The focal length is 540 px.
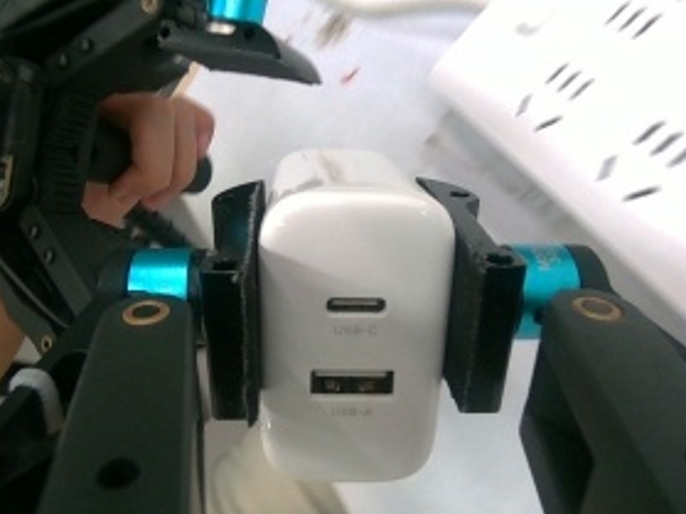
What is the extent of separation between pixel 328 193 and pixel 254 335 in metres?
0.03

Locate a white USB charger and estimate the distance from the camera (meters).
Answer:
(347, 318), 0.096 meters

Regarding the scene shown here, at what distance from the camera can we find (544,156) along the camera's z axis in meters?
0.18

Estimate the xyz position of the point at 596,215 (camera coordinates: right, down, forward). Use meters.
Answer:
(0.075, -0.012, 0.165)

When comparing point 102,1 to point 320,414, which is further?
point 102,1

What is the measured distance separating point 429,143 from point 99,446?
23.3cm

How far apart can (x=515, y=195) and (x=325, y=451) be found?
0.15m

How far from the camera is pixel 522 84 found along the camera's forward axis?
7.86 inches

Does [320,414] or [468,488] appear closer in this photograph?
[320,414]

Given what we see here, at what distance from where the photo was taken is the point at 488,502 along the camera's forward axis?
185 millimetres

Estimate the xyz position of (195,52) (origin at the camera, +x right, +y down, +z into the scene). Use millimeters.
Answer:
(-40, -55, 141)

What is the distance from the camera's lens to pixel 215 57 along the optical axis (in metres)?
0.14

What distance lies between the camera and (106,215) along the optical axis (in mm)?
222

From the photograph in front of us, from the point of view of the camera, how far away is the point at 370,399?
0.10 metres

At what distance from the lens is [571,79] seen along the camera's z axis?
0.19 metres

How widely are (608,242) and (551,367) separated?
0.10 meters

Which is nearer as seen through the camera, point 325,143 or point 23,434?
point 23,434

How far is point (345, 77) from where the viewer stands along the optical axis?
1.077 ft
